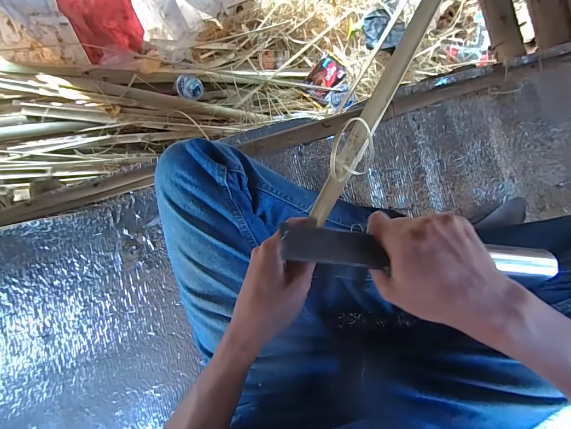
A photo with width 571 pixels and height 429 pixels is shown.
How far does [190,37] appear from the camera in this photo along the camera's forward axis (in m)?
0.892

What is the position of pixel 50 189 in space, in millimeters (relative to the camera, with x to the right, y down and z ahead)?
(-405, -44, 543)

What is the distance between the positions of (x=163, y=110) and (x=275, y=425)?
844 mm

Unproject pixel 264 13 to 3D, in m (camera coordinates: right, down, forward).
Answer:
(-0.062, -0.604, 0.948)

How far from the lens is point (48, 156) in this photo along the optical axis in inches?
34.66

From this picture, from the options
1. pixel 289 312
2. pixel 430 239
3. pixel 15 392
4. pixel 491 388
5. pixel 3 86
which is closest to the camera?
pixel 430 239

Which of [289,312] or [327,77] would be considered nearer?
[289,312]

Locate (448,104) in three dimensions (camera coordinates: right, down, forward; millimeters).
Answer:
(271, -184, 526)

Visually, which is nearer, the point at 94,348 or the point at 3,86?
the point at 94,348

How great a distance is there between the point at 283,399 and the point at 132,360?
0.849 ft

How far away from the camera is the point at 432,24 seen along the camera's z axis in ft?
3.429

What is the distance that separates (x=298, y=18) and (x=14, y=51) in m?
0.785

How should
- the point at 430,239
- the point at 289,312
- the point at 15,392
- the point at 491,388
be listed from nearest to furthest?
the point at 430,239 < the point at 289,312 < the point at 491,388 < the point at 15,392

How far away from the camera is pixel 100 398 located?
18.94 inches

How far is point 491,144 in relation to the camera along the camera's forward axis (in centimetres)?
51.4

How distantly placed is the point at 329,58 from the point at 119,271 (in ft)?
2.604

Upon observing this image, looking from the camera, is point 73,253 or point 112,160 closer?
point 73,253

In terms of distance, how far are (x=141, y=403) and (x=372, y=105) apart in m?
0.532

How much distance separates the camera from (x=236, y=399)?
306mm

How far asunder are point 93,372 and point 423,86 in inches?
27.48

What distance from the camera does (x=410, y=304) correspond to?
0.833 feet

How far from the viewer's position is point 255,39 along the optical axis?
951mm

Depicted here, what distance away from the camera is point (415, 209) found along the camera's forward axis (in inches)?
20.56
